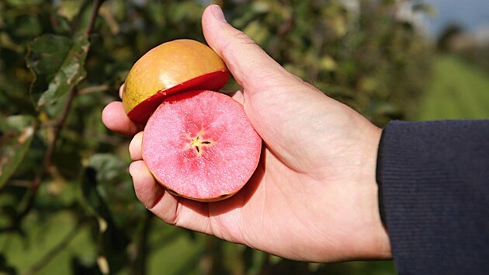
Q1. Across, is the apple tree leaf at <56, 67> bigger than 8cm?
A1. No

